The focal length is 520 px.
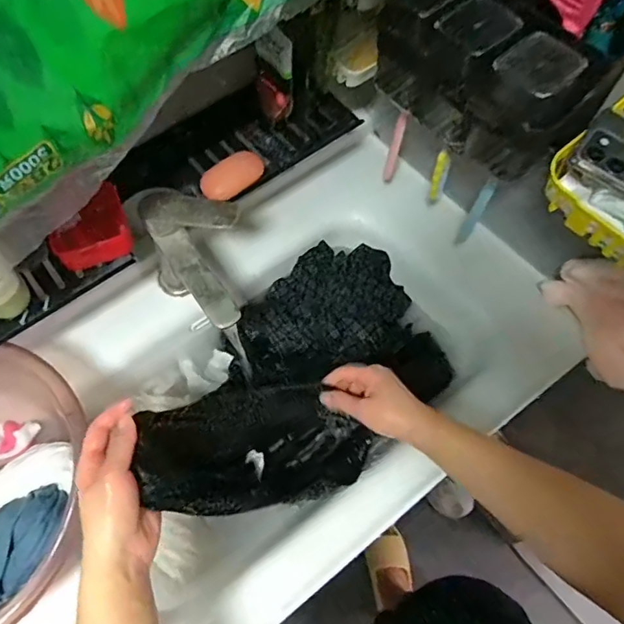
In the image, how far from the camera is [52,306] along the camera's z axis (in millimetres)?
561

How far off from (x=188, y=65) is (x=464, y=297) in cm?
50.9

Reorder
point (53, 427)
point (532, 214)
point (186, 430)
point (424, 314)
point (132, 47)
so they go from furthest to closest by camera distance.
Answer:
1. point (424, 314)
2. point (532, 214)
3. point (53, 427)
4. point (186, 430)
5. point (132, 47)

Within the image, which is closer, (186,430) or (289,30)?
(186,430)

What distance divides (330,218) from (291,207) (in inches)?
2.53

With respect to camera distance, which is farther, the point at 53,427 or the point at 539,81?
the point at 53,427

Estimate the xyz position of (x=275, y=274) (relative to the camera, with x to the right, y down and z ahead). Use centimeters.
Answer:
(-6.0, -5.6, 81.5)

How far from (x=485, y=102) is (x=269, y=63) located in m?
0.240

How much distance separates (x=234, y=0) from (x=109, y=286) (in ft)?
1.399

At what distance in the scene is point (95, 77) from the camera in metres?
0.336

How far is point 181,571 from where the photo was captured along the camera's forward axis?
23.90 inches

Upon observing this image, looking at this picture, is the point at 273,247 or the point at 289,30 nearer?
the point at 289,30

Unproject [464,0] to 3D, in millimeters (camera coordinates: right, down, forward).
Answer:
(140, -291, 525)

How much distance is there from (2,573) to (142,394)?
28.2cm

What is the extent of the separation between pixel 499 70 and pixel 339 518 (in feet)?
1.619

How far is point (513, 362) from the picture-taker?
2.399 feet

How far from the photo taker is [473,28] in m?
0.521

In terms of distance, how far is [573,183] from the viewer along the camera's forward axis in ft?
1.785

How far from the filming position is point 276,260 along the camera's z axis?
813 mm

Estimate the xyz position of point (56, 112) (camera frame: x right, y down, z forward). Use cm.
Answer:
(-16.7, -12.9, 33.0)

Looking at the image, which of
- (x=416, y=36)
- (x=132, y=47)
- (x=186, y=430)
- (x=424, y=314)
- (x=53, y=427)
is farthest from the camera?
(x=424, y=314)

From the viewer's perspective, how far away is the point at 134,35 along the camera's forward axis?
1.120 ft

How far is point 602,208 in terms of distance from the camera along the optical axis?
523 mm
